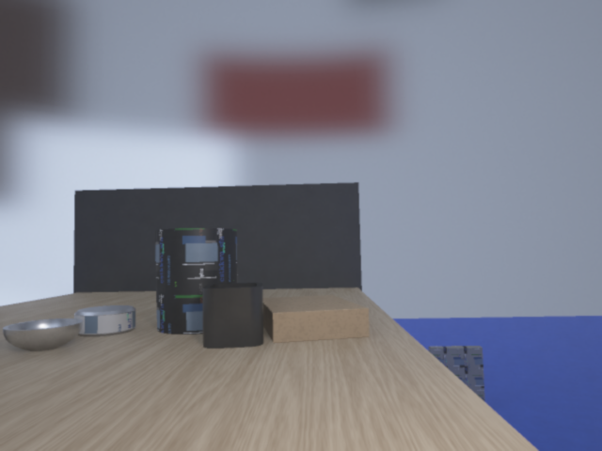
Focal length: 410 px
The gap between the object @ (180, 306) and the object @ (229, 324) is 2.1 cm.
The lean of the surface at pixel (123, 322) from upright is 0 deg.
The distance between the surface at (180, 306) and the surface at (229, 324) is 12.5 cm.
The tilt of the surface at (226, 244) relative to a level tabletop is 90 deg.
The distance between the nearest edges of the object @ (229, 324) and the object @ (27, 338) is 15.8 cm.
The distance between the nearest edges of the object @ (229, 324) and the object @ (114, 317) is 13.7 cm.
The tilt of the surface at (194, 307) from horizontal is 89 deg.
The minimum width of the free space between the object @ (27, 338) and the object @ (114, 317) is 2.4 cm.
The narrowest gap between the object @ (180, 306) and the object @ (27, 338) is 10.3 cm.
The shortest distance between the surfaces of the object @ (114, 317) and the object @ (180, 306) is 3.2 cm.
